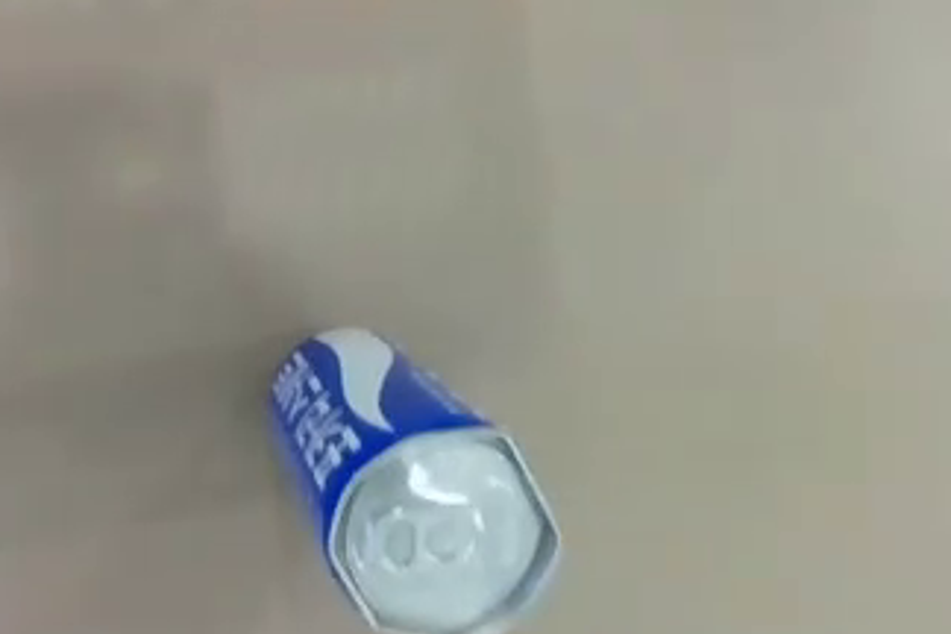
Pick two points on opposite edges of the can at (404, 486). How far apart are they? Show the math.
True size ~ 4.5 cm
Opposite edges: (319, 529), (505, 436)
Apparent size = sqrt((505 - 319)**2 + (529 - 436)**2) = 208 px
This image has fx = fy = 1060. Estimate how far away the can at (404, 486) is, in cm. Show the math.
Depth = focal length * true size / apparent size = 1060 * 4.5 / 208 = 22.9 cm
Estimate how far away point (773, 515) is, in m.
0.410
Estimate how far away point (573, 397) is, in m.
0.377
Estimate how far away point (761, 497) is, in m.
0.407
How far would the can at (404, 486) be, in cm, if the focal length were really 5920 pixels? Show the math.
Depth = focal length * true size / apparent size = 5920 * 4.5 / 208 = 128.1 cm
